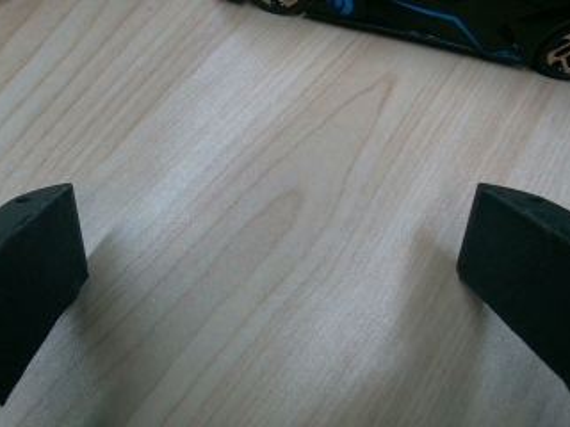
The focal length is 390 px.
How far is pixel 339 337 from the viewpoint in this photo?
9.5 cm

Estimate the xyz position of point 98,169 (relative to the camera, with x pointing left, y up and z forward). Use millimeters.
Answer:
(52, 12, 103)

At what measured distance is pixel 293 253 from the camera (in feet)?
0.33

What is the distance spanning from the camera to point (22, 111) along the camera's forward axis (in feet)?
0.35

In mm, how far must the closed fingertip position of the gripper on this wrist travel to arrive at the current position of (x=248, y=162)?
11

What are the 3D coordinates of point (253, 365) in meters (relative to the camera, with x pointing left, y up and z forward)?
(0.008, -0.036, 0.091)

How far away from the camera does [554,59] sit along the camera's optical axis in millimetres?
126

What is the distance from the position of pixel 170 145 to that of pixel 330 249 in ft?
0.18

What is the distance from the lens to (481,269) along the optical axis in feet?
0.28

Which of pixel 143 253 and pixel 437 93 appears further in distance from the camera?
pixel 437 93

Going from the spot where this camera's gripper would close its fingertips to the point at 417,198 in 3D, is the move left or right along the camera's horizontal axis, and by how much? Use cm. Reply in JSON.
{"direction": "right", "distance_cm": 4.2}

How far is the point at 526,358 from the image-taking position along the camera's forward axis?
0.322 feet

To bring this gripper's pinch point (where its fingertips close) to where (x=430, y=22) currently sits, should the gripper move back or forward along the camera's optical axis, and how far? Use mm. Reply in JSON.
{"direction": "forward", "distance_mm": 18}

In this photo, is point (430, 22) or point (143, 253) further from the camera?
point (430, 22)

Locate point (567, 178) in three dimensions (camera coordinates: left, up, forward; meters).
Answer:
(-0.080, 0.010, 0.117)

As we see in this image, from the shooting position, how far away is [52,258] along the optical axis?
69 mm

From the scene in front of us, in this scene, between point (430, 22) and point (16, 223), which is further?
point (430, 22)

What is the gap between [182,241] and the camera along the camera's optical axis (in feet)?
0.33

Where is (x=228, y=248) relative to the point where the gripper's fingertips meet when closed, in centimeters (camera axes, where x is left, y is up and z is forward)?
(0.9, -1.4, -0.8)

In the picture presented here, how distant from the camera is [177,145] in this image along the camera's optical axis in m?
0.11

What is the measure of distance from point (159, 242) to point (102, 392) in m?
0.04

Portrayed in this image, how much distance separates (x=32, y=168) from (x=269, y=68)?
76 mm

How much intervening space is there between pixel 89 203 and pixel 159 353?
4.4 cm

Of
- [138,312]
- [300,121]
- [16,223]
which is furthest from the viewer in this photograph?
[300,121]

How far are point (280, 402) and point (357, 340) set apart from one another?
2.3cm

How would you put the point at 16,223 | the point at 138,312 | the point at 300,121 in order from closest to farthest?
the point at 16,223 < the point at 138,312 < the point at 300,121

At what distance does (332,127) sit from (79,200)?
0.07 meters
